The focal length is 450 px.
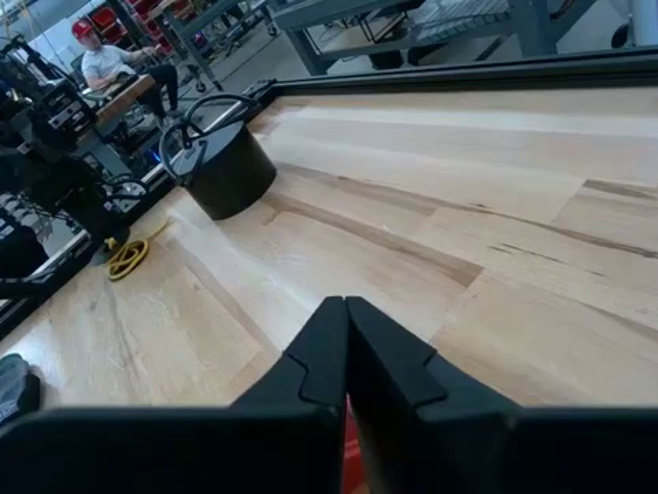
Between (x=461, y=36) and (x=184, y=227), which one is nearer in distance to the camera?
(x=184, y=227)

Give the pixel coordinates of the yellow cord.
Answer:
[125,255]

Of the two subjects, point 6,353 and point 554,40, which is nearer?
point 6,353

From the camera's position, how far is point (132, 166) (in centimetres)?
226.4

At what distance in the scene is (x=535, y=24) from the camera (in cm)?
123.3

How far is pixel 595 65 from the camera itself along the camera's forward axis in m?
0.349

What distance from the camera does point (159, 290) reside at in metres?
0.487

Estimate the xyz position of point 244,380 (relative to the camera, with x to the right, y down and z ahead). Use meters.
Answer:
(-0.061, 0.096, 0.318)

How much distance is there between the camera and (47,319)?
1.961 feet

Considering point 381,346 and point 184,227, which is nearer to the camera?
point 381,346

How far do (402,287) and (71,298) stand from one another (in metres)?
0.510

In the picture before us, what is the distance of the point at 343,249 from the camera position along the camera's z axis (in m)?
0.370

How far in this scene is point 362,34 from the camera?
1.941 m

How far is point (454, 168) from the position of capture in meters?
0.373

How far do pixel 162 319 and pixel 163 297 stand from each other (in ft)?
0.125

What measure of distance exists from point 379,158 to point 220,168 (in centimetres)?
17.4

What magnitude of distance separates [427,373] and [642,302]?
20.5cm

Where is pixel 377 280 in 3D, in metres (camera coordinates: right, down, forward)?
(0.035, 0.024, 0.324)
